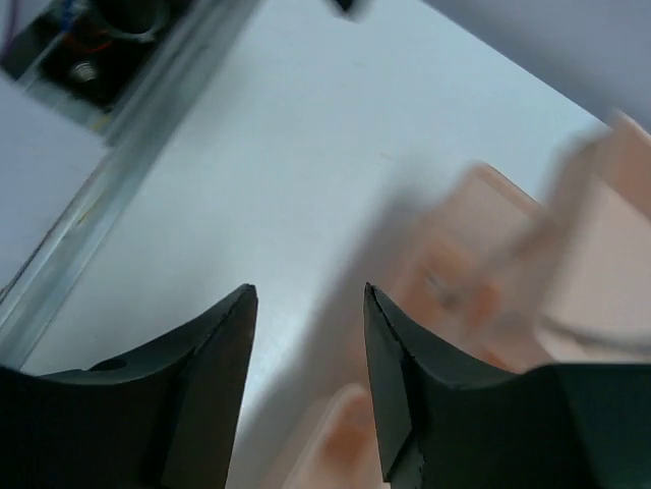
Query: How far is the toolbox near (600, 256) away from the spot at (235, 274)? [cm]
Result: That's roughly 29.4cm.
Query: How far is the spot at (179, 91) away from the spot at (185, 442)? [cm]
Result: That's roughly 41.1cm.
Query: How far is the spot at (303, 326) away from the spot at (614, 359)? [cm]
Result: That's roughly 24.7cm.
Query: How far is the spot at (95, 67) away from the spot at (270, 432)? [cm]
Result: That's roughly 38.4cm.
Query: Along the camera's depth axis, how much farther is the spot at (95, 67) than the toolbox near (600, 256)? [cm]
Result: I'd say 12.7cm.
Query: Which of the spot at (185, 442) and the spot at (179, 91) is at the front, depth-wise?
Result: The nearer one is the spot at (185, 442).
